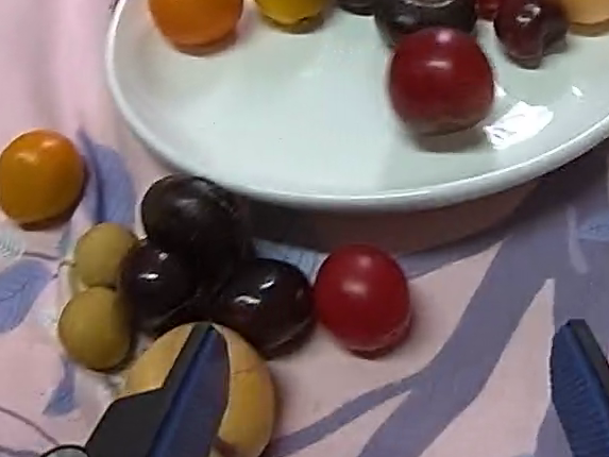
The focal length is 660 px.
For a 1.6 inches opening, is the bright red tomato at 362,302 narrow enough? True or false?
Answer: true
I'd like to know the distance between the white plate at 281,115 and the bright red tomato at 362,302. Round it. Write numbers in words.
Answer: four inches
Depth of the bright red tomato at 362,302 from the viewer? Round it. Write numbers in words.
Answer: eight inches
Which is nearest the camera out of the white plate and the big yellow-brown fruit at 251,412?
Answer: the big yellow-brown fruit
